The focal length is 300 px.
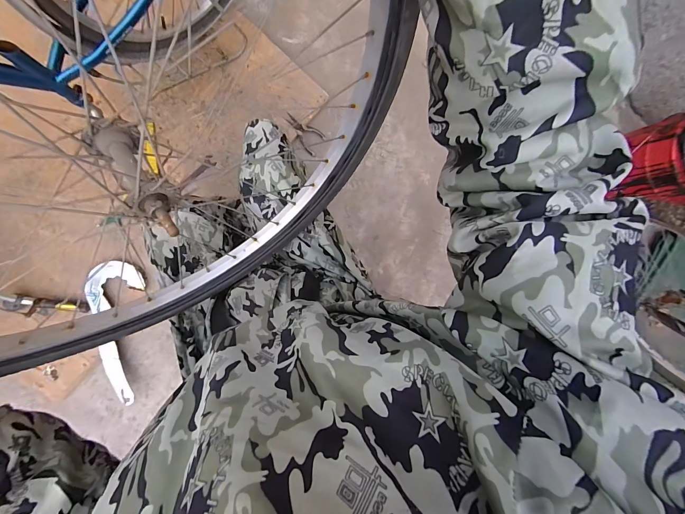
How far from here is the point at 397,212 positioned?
3.604 feet

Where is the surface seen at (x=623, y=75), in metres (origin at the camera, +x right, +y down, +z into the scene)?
(0.159, -0.102, 0.168)

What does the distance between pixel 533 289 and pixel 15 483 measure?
495 millimetres

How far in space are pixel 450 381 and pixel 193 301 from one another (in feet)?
1.38

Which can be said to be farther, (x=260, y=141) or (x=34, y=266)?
(x=34, y=266)

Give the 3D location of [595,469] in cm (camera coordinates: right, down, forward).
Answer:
(12.8, 10.8, 15.1)

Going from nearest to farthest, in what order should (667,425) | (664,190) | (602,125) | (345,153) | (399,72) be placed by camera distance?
(667,425), (602,125), (399,72), (345,153), (664,190)

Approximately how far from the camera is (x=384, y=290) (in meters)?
1.07

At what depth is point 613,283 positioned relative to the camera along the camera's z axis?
0.19 meters

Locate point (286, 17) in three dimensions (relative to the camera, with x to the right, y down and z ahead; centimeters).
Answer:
(-18.8, -80.6, 100.2)

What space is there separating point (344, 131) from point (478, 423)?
0.37 m

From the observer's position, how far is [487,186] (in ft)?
0.80

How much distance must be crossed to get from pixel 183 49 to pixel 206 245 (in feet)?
2.06

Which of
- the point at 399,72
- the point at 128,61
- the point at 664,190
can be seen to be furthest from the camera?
the point at 664,190

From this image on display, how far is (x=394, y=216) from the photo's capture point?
1099 millimetres

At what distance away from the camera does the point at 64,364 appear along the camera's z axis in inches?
35.39

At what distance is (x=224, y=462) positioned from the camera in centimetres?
16.9

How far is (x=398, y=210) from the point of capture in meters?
1.10

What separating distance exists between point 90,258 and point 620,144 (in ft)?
4.00

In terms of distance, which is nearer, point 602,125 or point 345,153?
point 602,125

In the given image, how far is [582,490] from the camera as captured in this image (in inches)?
5.62

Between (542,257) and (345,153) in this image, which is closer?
(542,257)

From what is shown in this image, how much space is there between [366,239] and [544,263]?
0.87 m
